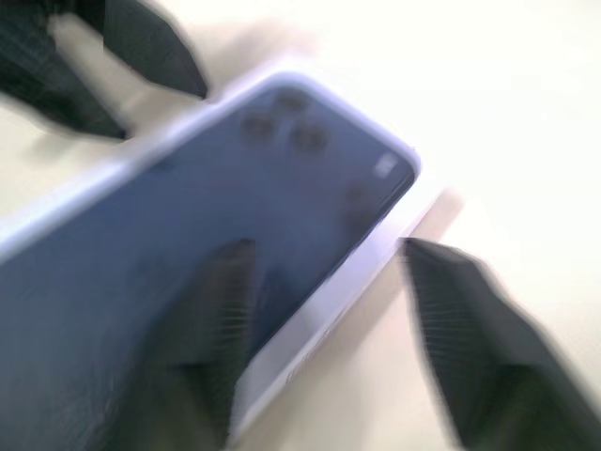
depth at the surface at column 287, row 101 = 15.5 cm
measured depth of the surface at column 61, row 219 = 12.0 cm
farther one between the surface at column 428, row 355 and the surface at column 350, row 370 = The surface at column 350, row 370
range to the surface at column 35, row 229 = 11.8 cm
